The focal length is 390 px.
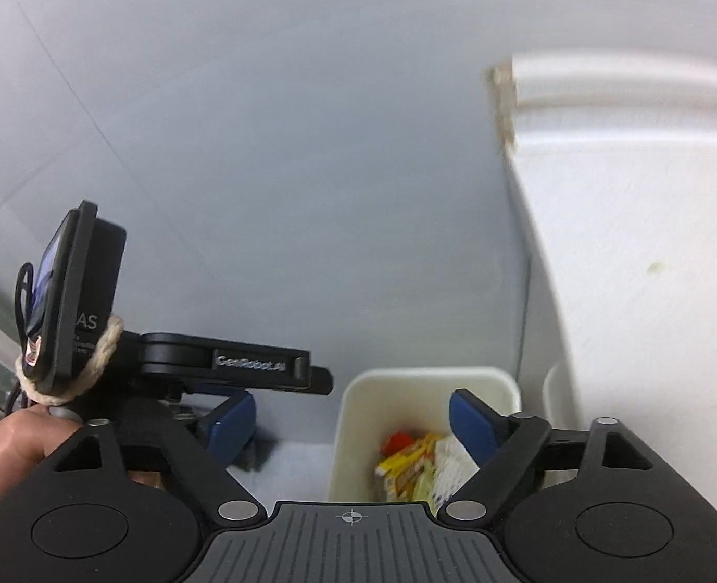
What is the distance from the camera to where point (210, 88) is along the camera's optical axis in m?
0.221

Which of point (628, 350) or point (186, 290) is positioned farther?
point (186, 290)

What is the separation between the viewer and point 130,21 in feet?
0.581

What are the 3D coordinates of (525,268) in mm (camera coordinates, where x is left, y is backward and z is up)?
(-147, -322, 21)

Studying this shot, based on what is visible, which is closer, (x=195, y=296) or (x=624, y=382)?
(x=624, y=382)

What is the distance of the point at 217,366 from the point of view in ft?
0.566

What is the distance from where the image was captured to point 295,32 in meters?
0.190

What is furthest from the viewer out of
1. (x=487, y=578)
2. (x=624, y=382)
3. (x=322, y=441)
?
(x=322, y=441)

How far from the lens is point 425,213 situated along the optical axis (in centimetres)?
28.9

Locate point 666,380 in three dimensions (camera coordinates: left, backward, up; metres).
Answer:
(-0.118, -0.112, -0.033)

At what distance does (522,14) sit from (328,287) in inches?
11.24

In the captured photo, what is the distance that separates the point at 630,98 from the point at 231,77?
25.2cm

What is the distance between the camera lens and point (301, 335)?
447 millimetres

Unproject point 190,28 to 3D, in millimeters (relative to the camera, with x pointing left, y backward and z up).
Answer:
(104, -187, 165)

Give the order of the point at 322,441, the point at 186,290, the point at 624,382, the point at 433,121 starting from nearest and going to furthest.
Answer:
the point at 624,382
the point at 433,121
the point at 186,290
the point at 322,441

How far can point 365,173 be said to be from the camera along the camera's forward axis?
0.877 feet

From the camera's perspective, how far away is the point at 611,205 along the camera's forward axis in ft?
0.559

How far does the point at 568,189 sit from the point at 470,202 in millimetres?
97

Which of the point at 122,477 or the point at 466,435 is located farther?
the point at 466,435

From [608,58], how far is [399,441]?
46.9cm

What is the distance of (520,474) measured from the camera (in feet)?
0.211

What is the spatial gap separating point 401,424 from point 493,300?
0.223m

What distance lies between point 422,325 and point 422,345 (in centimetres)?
4.0
